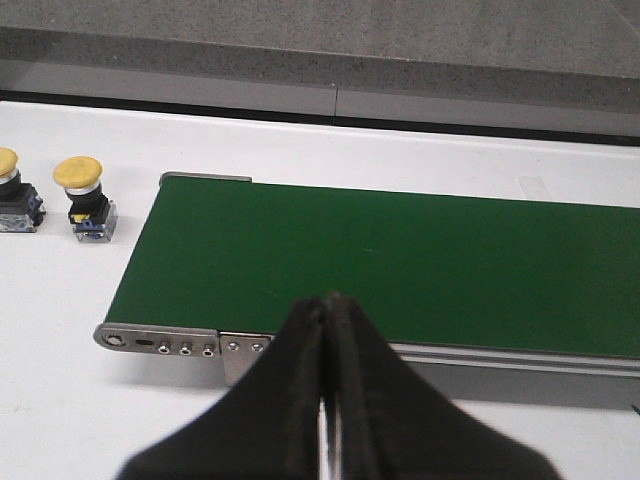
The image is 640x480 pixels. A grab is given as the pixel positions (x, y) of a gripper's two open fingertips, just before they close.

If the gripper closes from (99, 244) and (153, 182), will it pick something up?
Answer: No

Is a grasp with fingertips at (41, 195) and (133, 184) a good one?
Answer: Yes

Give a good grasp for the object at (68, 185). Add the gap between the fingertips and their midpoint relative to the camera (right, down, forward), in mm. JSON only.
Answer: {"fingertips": [[50, 206], [122, 186]], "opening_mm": 60, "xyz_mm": [-206, -19, 437]}

